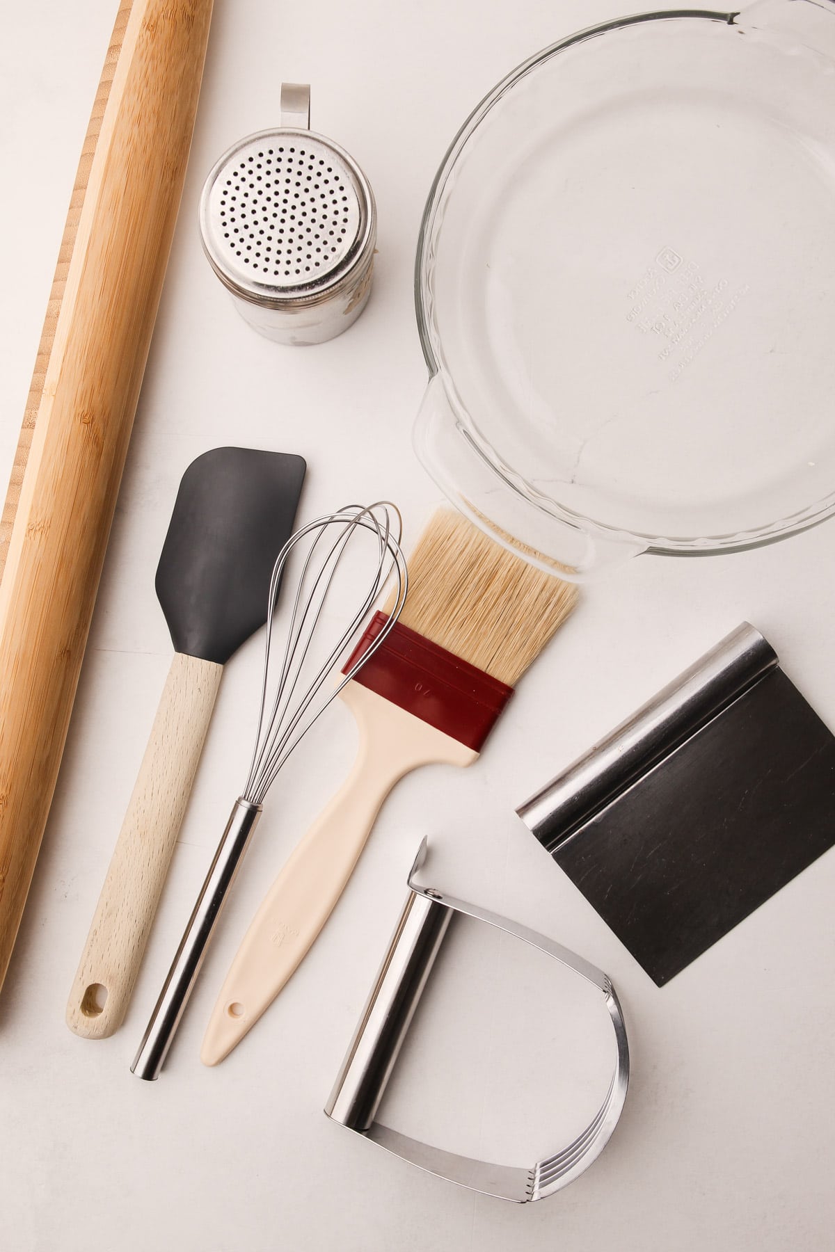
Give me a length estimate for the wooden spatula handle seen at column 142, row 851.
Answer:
18.9 cm
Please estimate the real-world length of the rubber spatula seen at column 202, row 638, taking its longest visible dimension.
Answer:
29.6 cm
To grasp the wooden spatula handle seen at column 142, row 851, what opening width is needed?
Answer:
2.5 cm
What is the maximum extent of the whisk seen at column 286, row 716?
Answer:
30.7 cm
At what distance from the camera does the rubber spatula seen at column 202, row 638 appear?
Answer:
50.5 cm
